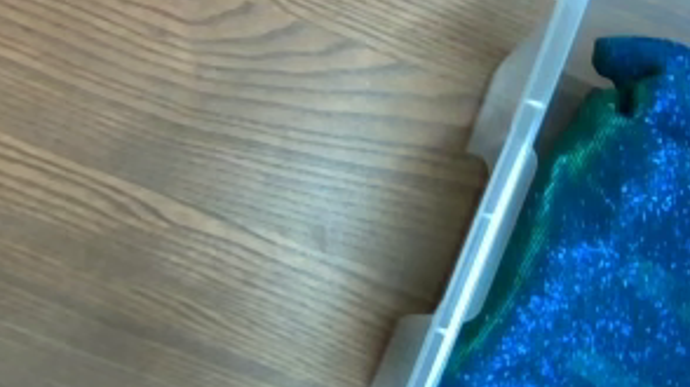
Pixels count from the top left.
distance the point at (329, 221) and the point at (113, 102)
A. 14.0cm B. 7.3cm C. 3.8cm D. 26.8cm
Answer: A. 14.0cm
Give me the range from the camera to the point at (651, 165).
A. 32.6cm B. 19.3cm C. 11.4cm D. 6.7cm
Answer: A. 32.6cm
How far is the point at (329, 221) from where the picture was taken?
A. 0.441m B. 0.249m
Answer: A. 0.441m
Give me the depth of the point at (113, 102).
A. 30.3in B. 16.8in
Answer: B. 16.8in
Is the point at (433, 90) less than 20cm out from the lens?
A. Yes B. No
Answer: B. No
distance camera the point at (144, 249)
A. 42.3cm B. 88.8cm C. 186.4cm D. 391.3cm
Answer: A. 42.3cm
